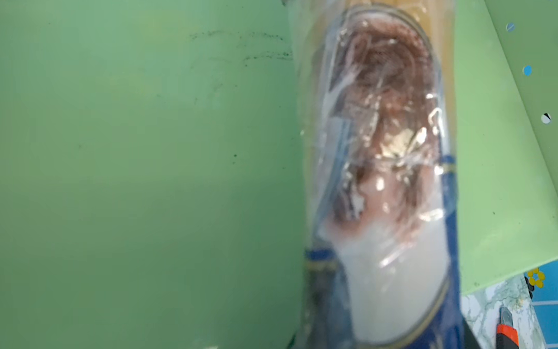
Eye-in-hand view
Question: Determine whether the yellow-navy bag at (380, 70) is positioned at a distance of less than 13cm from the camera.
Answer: yep

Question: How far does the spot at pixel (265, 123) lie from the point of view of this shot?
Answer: around 13.1cm

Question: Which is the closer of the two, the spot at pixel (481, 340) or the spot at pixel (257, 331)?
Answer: the spot at pixel (257, 331)

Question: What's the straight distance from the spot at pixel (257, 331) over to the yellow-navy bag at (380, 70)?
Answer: around 8.3cm

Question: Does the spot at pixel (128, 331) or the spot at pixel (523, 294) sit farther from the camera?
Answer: the spot at pixel (523, 294)

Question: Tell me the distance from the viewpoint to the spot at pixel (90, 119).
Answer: around 11.7cm

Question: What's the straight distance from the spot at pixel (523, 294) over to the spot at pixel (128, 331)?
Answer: around 55.5cm

